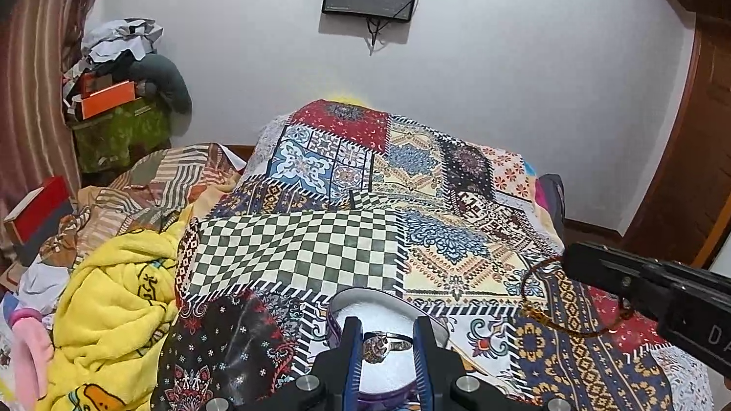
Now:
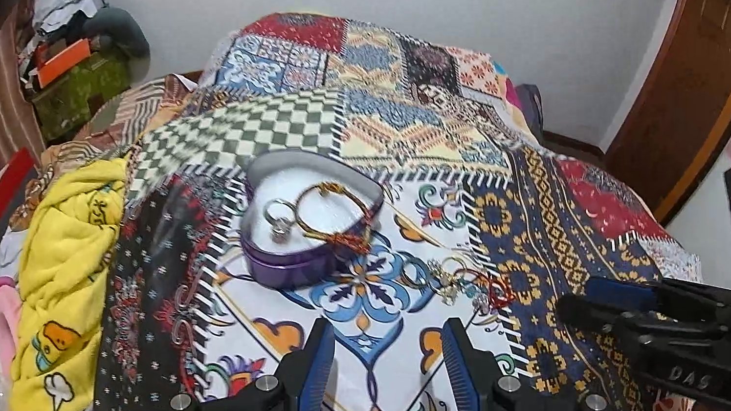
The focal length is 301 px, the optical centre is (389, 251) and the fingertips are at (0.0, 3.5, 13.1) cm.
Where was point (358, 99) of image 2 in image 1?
[415, 225]
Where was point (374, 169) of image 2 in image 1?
[433, 302]
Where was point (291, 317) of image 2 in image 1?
out of view
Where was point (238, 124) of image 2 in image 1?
[307, 243]
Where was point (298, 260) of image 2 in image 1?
[381, 397]
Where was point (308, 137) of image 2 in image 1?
[374, 265]
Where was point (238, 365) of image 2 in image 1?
out of view
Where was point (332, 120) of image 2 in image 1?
[395, 250]
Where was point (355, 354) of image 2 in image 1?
out of view
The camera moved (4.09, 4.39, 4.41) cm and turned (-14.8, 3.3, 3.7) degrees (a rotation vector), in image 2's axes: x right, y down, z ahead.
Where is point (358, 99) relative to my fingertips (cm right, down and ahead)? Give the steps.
Match in image 1: (415, 225)
Lens distortion: too large to triangulate
Depth by eye ≈ 30.4 cm
Right of the camera ≈ -3.5 cm
Down from the camera ≈ -16.9 cm
From the fingertips = (right, down, depth) − fingertips = (-3.5, -16.9, 30.4) − (0.0, 3.5, 13.1) = (-3.5, -20.4, 17.3) cm
Would closing now pinch that exact spot? no
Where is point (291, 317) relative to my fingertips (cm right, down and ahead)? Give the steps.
Match in image 1: out of view, so can't triangulate
Depth by eye ≈ 16.3 cm
Right of the camera ≈ -5.6 cm
Down from the camera ≈ 3.8 cm
From the fingertips = (right, down, depth) − fingertips = (-5.6, 3.8, 16.3) − (0.0, 3.5, 13.1) = (-5.6, 0.3, 3.2) cm
Would closing now pinch that exact spot? no
